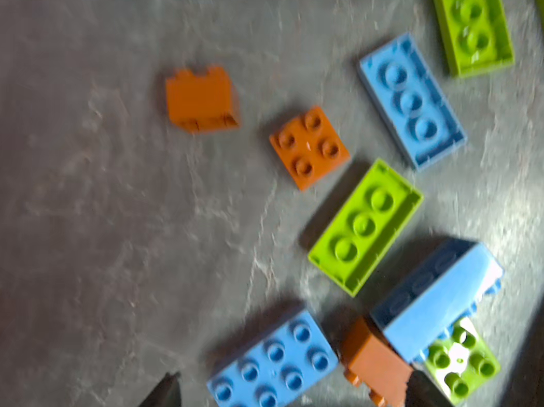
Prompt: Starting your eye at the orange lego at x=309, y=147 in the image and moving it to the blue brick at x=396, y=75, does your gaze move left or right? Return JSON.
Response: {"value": "right"}

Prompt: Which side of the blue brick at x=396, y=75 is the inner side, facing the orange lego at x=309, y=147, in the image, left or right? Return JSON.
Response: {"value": "left"}

